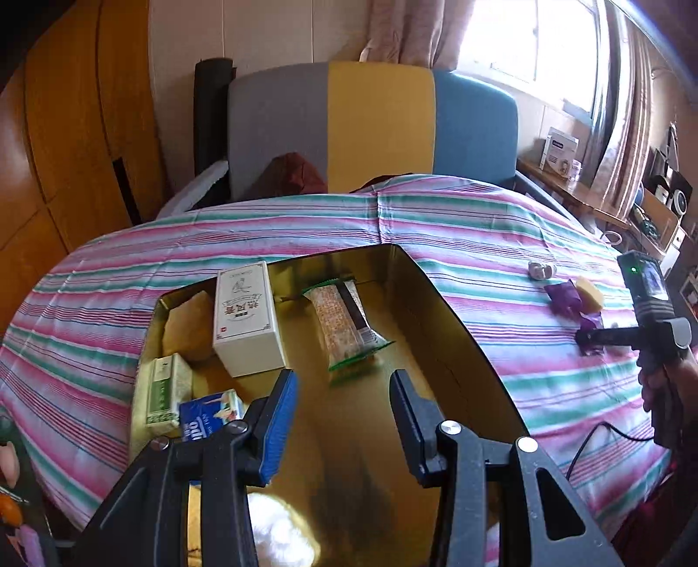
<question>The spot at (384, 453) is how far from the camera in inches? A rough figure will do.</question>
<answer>7</answer>
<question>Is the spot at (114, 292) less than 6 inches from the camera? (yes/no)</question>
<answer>No</answer>
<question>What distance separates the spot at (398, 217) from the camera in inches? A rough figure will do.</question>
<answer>17</answer>
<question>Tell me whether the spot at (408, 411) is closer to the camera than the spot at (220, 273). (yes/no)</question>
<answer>Yes</answer>
